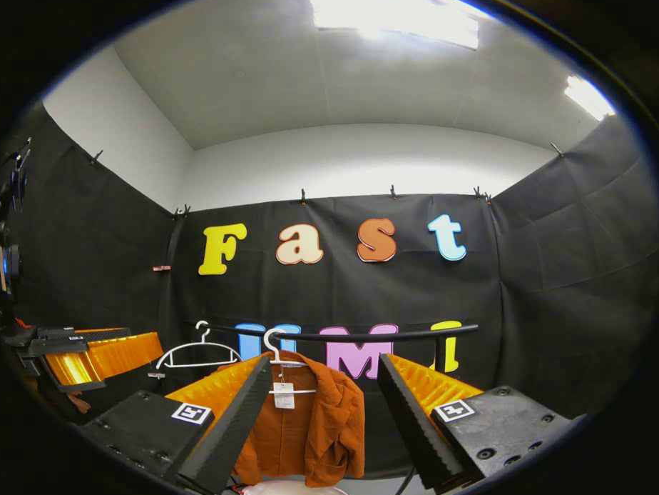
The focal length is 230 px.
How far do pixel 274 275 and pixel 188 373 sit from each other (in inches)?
30.85

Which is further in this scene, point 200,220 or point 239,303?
point 200,220

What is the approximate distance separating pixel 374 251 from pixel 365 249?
0.136 feet

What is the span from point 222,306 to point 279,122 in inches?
77.81

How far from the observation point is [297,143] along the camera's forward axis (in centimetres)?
190.0

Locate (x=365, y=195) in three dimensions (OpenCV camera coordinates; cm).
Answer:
(19.5, -31.9, 119.1)

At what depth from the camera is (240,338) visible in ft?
2.930

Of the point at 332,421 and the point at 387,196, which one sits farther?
the point at 387,196

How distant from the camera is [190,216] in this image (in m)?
1.215

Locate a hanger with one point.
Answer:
(270,341)

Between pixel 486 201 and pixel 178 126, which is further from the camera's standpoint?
pixel 178 126

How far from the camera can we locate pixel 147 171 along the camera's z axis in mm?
1379

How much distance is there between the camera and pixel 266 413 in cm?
41.4

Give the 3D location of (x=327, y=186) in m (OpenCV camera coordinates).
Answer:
(-0.011, -0.506, 1.624)

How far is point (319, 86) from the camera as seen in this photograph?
60.25 inches

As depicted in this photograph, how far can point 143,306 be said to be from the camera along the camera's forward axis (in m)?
0.831

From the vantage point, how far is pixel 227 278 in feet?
3.360

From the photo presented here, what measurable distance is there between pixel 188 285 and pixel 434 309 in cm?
121.1
